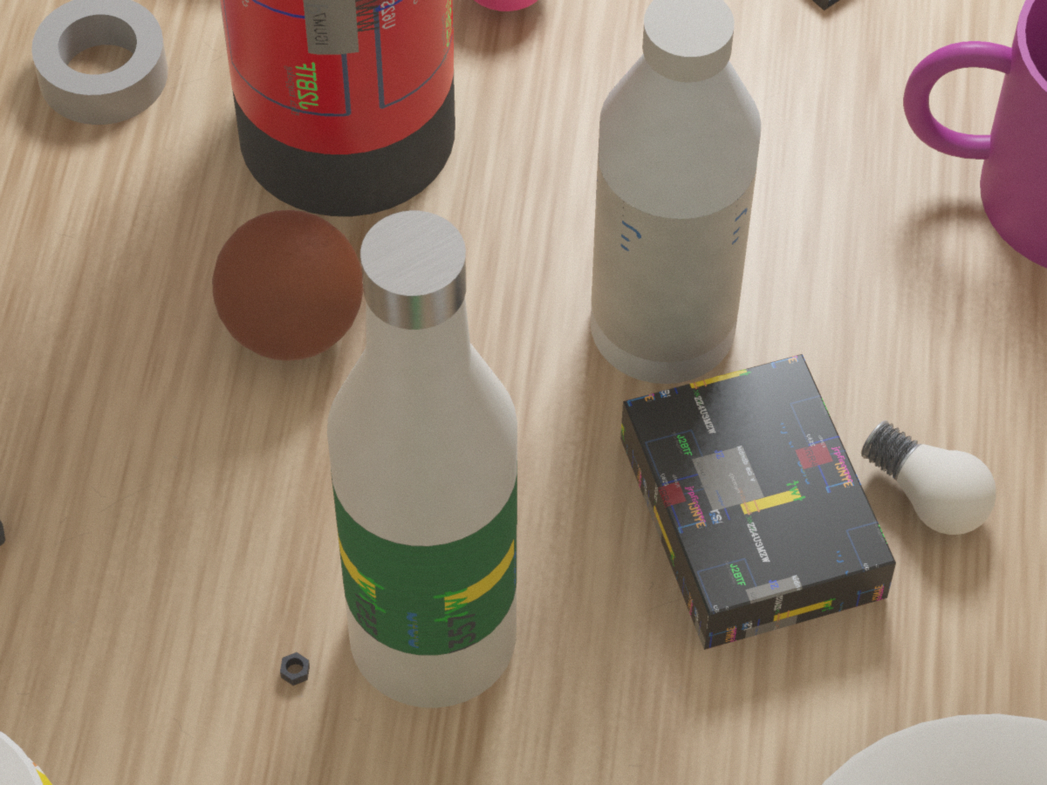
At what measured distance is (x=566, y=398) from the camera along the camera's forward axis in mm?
999

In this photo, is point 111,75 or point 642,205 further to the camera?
point 111,75

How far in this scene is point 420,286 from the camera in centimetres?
74.4

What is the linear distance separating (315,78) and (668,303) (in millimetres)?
156

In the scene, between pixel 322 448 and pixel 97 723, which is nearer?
pixel 97 723

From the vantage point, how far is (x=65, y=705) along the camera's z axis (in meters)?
0.928

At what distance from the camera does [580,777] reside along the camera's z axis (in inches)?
35.98

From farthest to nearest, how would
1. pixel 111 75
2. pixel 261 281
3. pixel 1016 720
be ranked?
pixel 111 75
pixel 261 281
pixel 1016 720

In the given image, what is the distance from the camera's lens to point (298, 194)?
103.9cm

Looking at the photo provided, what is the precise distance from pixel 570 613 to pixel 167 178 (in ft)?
0.832

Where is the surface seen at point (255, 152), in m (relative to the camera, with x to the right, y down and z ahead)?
(-0.106, -0.095, 1.038)

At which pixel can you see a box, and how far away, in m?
(756, 501), 0.943 m

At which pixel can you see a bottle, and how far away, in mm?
(424, 478), 805 mm

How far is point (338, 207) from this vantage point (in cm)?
104.0

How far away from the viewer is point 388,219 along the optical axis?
0.757 m

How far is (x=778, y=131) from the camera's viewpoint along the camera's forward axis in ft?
3.511

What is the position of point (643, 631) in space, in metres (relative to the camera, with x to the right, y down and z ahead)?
(0.043, 0.086, 0.945)

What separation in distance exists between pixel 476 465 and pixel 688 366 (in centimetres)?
20.3

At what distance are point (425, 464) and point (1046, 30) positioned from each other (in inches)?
14.04
